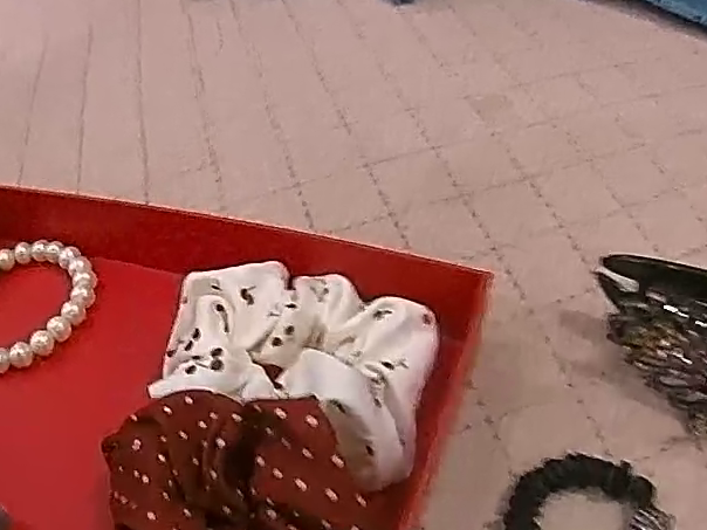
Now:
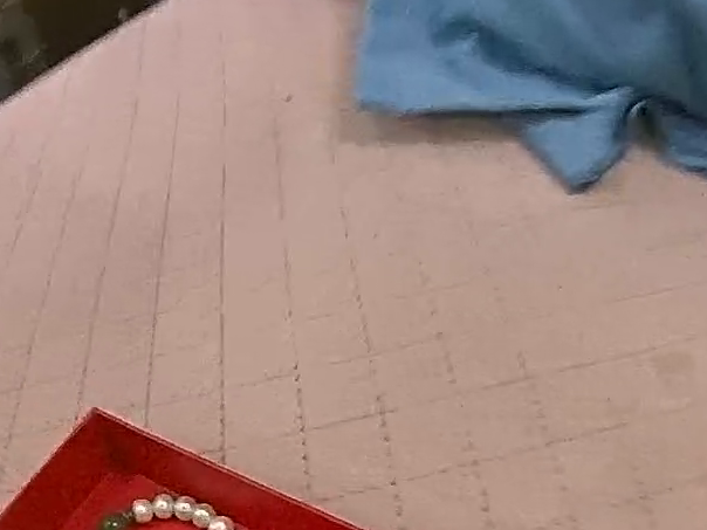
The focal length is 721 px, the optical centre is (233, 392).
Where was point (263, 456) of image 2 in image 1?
hidden
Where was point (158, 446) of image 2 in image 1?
[16, 195]
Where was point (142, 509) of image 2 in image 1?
[4, 257]
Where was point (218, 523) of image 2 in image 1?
[67, 252]
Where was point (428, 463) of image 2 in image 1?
[255, 190]
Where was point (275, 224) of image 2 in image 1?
[131, 61]
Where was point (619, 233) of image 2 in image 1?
[441, 25]
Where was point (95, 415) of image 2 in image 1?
out of view
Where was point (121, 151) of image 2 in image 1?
[4, 40]
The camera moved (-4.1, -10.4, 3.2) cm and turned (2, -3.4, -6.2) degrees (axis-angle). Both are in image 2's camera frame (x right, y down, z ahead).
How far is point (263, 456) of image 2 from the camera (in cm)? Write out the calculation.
Match in image 1: hidden, so can't triangulate
Depth ~ 29.7 cm
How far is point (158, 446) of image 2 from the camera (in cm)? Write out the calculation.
Match in image 1: (16, 195)
Lens distortion: too large to triangulate
Depth ~ 26.6 cm
